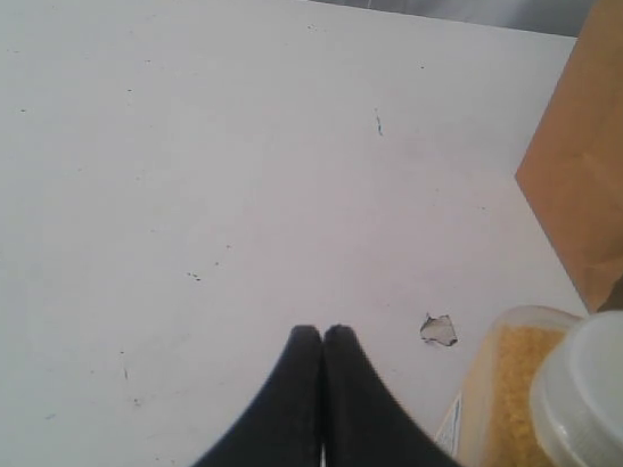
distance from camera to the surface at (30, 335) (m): 0.28
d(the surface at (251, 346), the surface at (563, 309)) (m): 0.19
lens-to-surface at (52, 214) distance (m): 0.35
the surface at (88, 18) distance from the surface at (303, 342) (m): 0.55
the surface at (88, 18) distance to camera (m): 0.55
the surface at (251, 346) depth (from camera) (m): 0.29
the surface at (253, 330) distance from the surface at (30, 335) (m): 0.11
